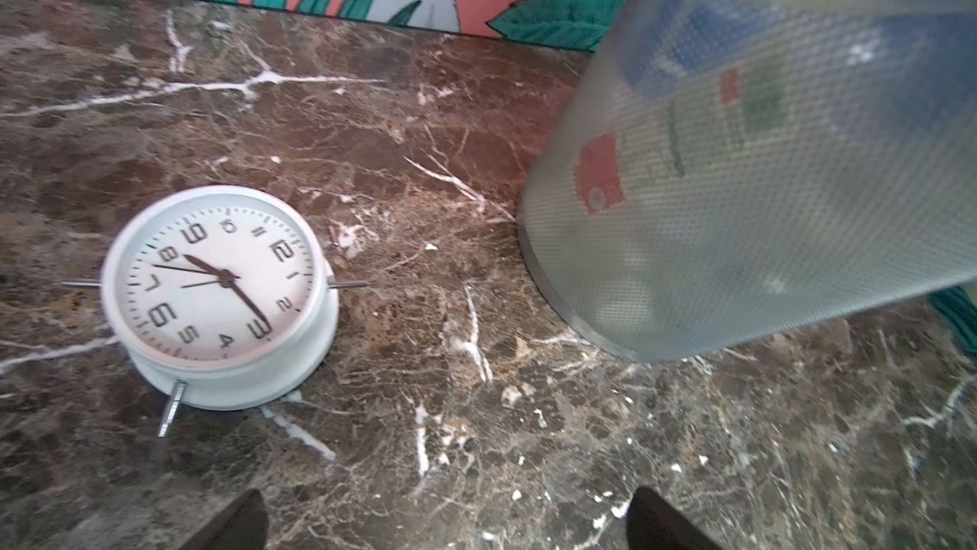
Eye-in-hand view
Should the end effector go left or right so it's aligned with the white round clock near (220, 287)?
left
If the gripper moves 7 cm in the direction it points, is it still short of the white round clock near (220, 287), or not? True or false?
true
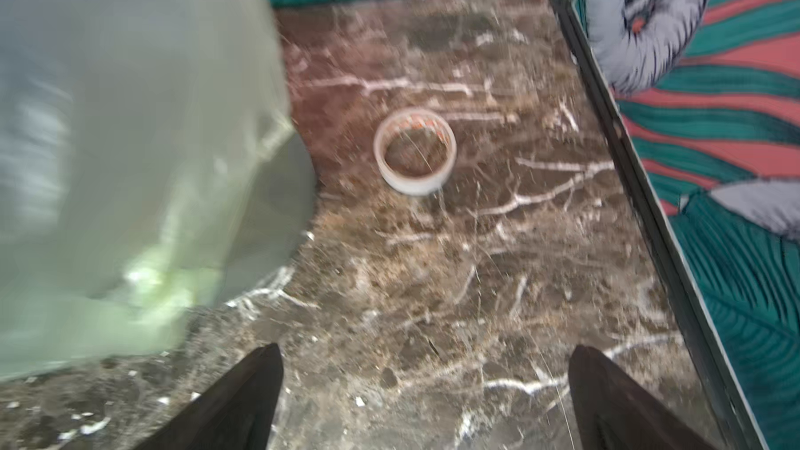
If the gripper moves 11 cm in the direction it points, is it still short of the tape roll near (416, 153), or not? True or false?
true
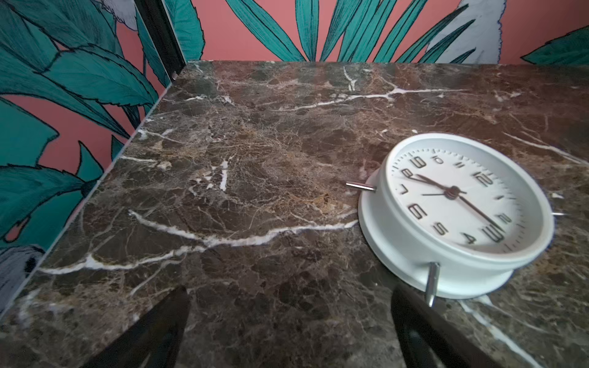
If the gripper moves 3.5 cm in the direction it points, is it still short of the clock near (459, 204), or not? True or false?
true
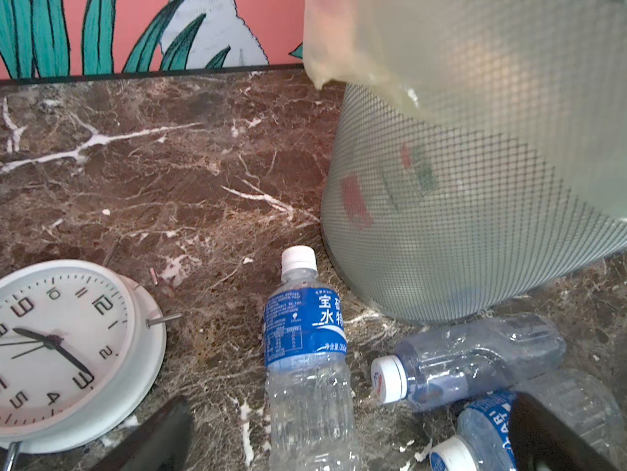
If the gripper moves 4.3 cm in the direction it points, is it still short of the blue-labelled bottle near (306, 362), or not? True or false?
true
